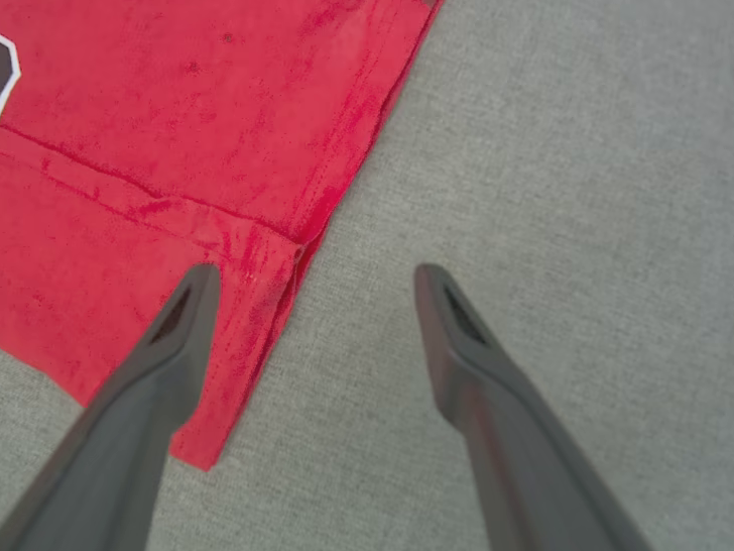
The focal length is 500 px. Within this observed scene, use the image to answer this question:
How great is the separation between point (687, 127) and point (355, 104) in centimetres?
14.6

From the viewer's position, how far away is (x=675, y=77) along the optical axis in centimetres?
22.6

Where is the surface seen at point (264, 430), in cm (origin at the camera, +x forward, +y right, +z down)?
(19.0, -4.0, 5.9)

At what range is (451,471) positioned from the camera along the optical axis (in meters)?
0.20

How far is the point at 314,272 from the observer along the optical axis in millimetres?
195

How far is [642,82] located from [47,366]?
0.906 feet

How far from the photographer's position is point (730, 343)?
216 millimetres

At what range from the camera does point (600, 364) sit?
0.21 metres

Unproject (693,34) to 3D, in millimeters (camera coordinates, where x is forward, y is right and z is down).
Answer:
(232, 148, -110)

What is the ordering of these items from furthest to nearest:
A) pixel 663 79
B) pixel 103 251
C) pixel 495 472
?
pixel 663 79 > pixel 103 251 > pixel 495 472

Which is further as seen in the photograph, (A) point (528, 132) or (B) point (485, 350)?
(A) point (528, 132)

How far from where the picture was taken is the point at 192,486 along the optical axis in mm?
187

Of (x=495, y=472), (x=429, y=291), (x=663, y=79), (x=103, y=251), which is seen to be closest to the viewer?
(x=495, y=472)

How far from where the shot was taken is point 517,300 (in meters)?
0.20

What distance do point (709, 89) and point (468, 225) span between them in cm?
13.0

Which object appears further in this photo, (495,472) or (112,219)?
(112,219)

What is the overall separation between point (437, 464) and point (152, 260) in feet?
0.45

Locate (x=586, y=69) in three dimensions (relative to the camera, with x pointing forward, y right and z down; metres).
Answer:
(0.220, 0.095, -0.090)

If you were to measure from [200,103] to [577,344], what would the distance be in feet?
0.59

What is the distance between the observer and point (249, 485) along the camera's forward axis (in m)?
0.19

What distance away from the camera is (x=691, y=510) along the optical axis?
209mm

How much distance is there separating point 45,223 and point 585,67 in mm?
236

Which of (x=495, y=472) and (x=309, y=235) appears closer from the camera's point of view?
(x=495, y=472)
